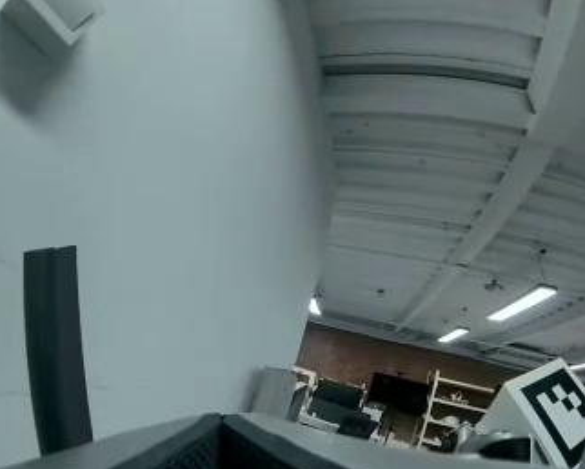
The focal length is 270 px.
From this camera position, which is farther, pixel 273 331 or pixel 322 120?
pixel 322 120

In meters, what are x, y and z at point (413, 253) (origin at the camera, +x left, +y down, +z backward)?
(-1.516, 0.206, -3.452)

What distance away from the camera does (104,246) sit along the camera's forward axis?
328 mm

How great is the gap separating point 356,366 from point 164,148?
670.8cm

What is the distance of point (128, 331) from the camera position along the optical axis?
0.38 meters

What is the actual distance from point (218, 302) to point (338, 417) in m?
3.34

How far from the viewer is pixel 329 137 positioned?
6.700 ft

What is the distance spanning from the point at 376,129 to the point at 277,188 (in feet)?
4.42

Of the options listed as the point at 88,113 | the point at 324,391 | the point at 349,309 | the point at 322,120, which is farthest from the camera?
the point at 349,309

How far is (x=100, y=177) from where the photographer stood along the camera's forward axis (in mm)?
316

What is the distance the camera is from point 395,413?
17.477 feet

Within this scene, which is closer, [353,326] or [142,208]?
[142,208]

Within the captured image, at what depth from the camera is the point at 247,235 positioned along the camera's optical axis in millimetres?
813

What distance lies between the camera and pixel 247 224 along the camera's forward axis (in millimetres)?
805

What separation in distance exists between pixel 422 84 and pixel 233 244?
1497mm

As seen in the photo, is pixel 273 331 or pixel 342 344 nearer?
pixel 273 331

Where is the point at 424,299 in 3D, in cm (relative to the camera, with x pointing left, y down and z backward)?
(-213.5, 96.1, -428.8)

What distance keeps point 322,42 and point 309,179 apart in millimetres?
794

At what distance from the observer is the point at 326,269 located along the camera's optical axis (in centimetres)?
466.9

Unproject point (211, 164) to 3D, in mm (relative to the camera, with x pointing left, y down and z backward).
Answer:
(172, -159, -588)

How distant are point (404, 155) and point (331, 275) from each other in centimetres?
296.8

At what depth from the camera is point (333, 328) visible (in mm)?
6484

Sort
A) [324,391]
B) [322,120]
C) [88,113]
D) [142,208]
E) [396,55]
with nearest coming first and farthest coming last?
[88,113] < [142,208] < [396,55] < [322,120] < [324,391]
